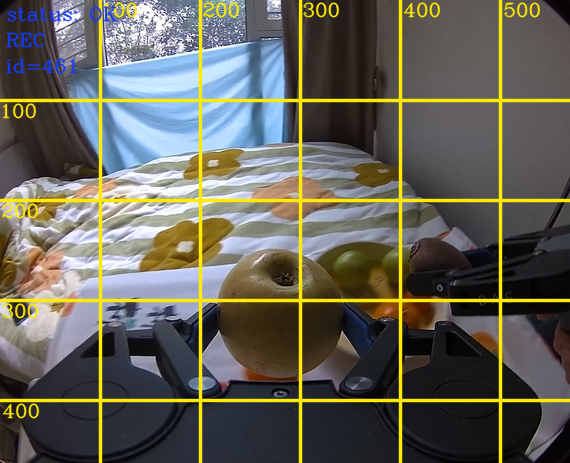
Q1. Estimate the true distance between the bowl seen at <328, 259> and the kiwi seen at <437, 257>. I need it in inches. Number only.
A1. 8.3

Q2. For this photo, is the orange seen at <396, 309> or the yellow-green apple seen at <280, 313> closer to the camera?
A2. yellow-green apple

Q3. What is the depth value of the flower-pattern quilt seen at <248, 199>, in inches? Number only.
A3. 36.2

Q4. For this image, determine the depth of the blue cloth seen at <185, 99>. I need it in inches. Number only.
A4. 51.6

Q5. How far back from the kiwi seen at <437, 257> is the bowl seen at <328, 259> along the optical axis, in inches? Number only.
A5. 8.0

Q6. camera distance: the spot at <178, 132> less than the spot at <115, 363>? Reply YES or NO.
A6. NO

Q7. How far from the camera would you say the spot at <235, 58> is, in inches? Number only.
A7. 48.1

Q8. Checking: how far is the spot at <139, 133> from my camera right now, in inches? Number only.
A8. 53.1

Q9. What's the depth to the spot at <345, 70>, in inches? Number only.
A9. 47.6

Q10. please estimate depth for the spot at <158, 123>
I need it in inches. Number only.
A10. 53.2

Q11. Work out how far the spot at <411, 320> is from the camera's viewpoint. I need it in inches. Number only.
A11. 10.5

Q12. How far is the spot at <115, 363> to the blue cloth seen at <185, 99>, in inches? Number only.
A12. 63.6

